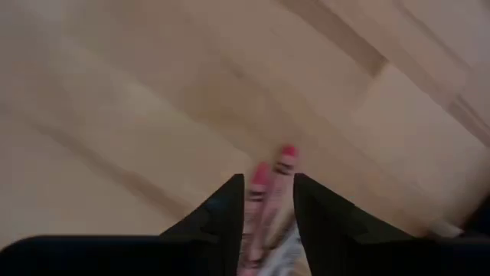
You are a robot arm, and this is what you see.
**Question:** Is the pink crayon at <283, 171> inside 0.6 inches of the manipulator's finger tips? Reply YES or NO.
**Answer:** NO

